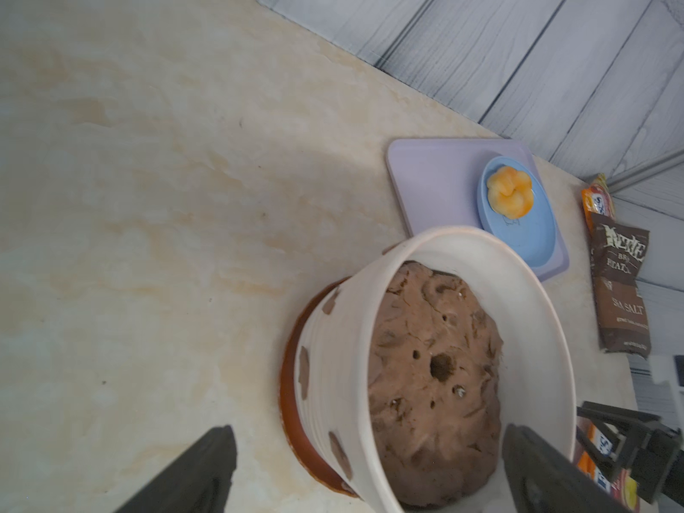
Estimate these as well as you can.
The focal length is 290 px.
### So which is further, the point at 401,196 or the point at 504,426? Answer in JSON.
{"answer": "point at 401,196"}

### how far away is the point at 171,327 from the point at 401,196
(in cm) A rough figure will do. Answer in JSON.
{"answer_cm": 31}

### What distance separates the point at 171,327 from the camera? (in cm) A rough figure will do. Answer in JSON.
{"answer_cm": 26}

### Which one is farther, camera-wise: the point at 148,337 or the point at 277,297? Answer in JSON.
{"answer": "point at 277,297"}

